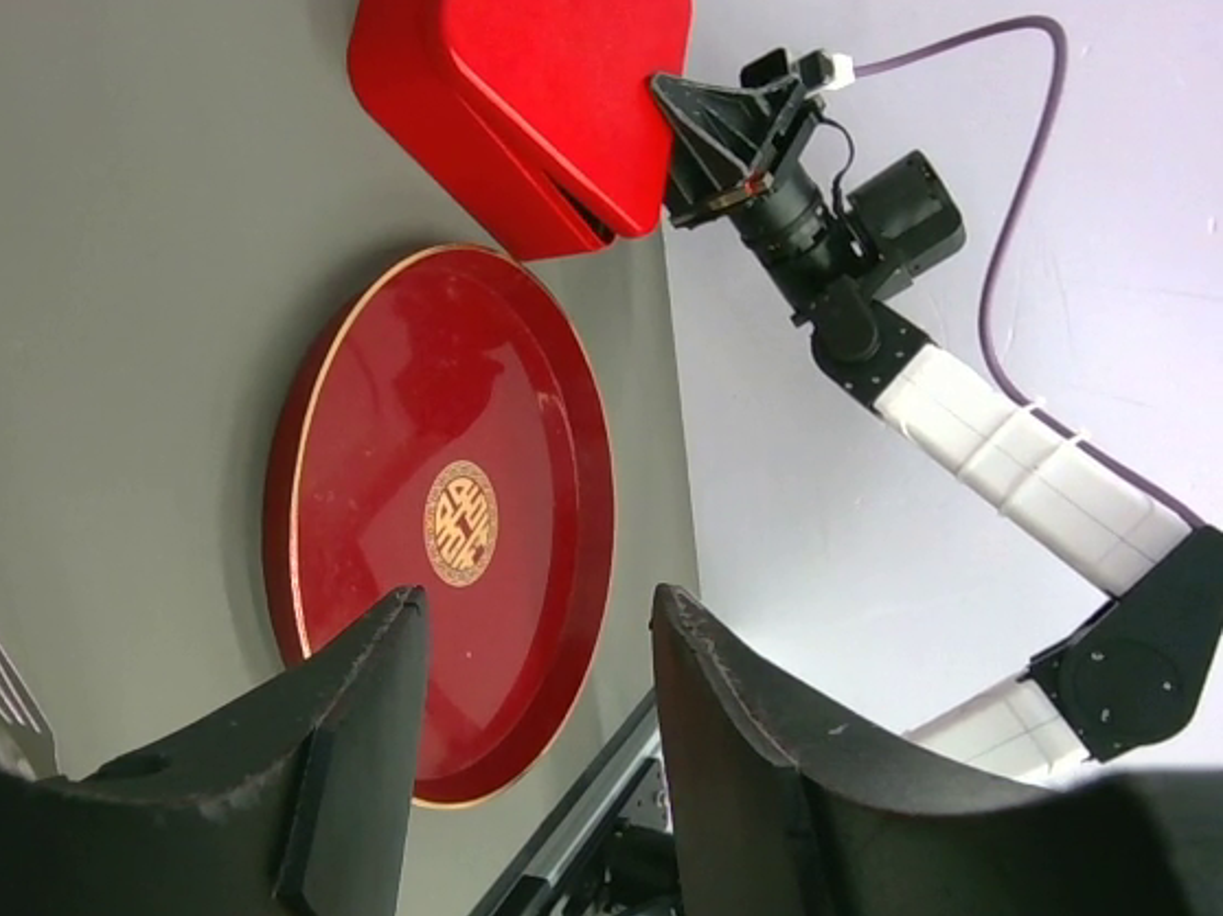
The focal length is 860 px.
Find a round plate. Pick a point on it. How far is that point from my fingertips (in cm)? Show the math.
Where the fingertips would meet: at (538, 607), depth ≈ 14.9 cm
Round plate: at (441, 445), depth ≈ 47.0 cm
Forward = object depth − fingertip depth = 47.0 − 14.9 = 32.1 cm
Right of the fingertips ≈ -5.1 cm
Down from the fingertips ≈ -4.7 cm
Straight-line distance = √(forward² + right² + down²) = √(32.1² + (-5.1)² + (-4.7)²) = 32.8 cm
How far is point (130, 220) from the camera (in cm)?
31.2
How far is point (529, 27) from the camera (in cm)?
42.3
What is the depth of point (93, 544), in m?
0.301
